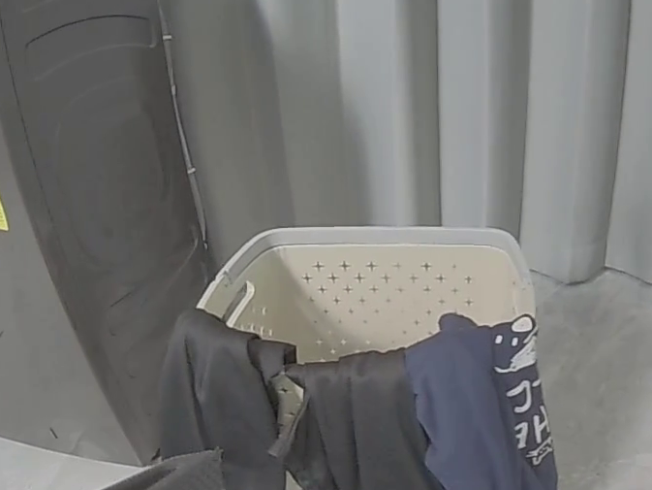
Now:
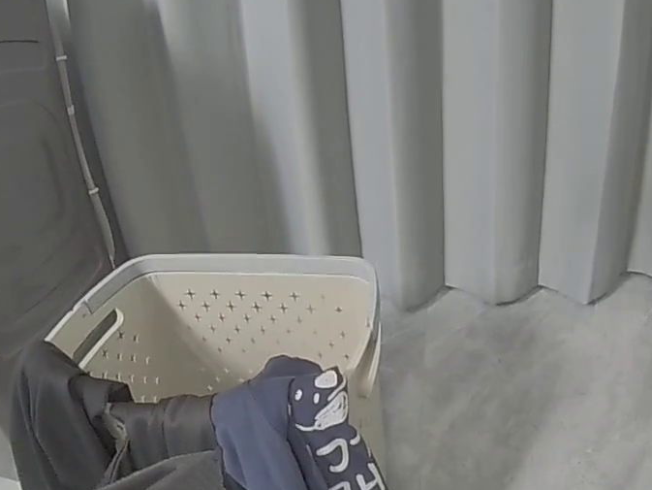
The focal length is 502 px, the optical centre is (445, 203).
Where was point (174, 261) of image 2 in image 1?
[302, 234]
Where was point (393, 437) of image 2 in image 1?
hidden
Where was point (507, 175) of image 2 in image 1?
[587, 161]
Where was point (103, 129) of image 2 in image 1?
[194, 112]
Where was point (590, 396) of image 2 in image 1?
out of view
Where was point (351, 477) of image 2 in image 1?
[530, 418]
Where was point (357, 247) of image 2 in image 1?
[438, 230]
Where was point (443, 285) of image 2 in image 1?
hidden
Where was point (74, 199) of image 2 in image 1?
[175, 178]
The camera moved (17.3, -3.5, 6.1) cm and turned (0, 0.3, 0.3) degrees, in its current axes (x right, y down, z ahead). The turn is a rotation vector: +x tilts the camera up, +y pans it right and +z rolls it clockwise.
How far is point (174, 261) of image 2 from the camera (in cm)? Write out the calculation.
Same point in image 1: (302, 234)
Lens distortion: too large to triangulate
Estimated depth: about 65.2 cm
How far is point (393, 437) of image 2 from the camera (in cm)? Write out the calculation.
Same point in image 1: hidden, so can't triangulate
Estimated depth: about 79.0 cm
